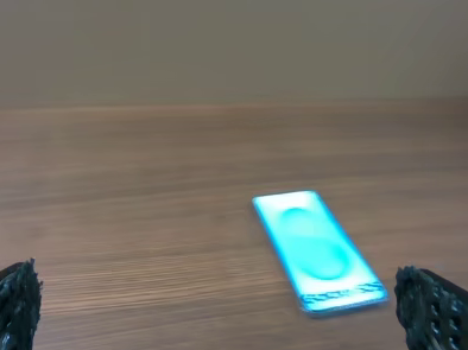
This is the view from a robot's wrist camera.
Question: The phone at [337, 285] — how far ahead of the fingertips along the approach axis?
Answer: 15.7 cm.

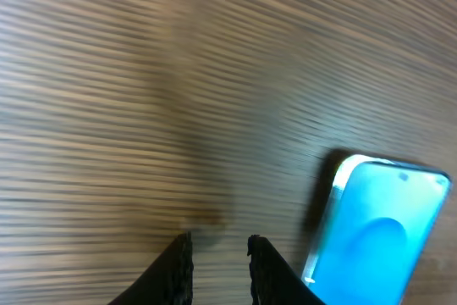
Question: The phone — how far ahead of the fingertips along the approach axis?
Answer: 2.9 cm.

